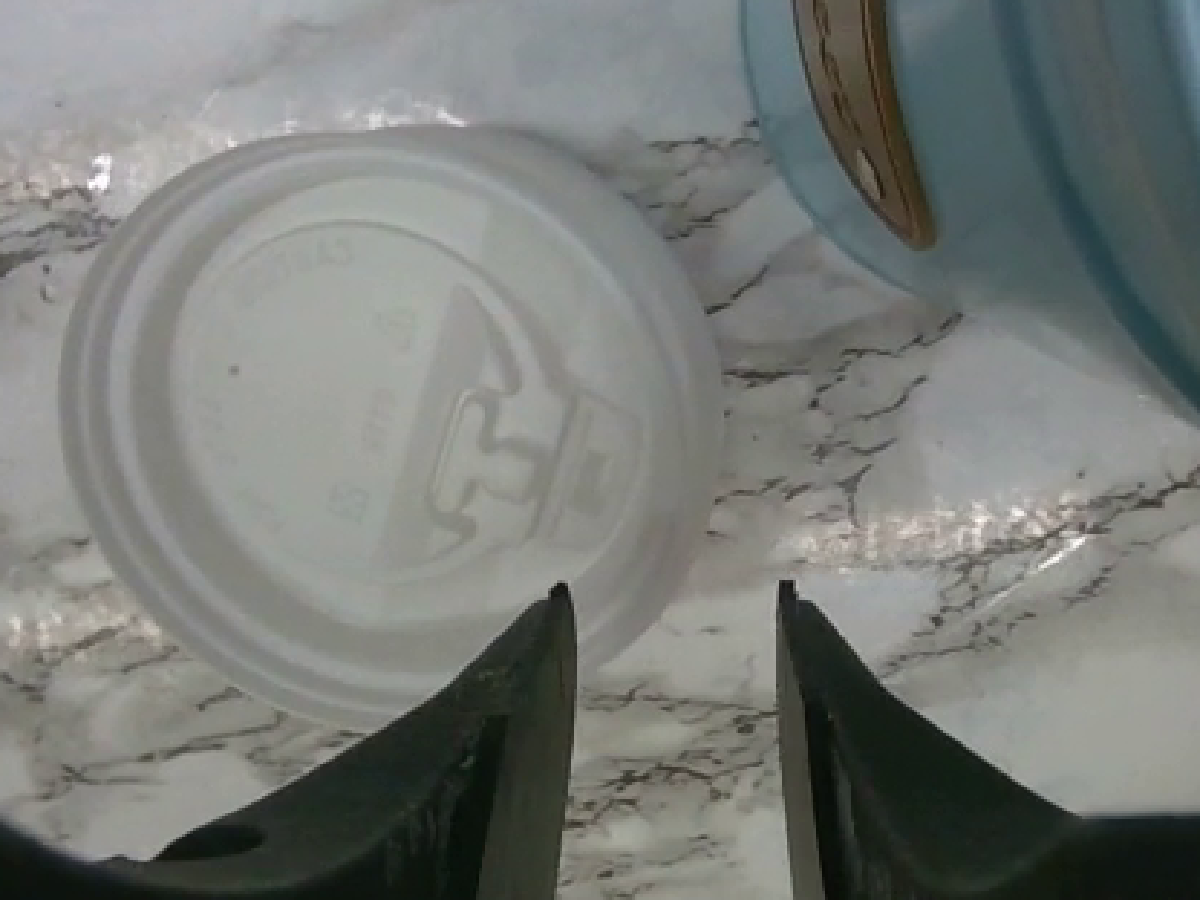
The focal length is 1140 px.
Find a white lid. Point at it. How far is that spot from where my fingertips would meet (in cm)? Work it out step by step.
Where the fingertips would meet: pixel (673, 632), depth ≈ 14.9 cm
White lid: pixel (387, 376), depth ≈ 17.3 cm
Ahead = object depth - fingertip depth = 17.3 - 14.9 = 2.4 cm
Right of the fingertips ≈ -4.5 cm
Down from the fingertips ≈ -3.6 cm
Distance = √(ahead² + right² + down²) = √(2.4² + (-4.5)² + (-3.6)²) = 6.2 cm
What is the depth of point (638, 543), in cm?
17.9
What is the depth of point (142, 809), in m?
0.227
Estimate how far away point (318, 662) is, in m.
0.183
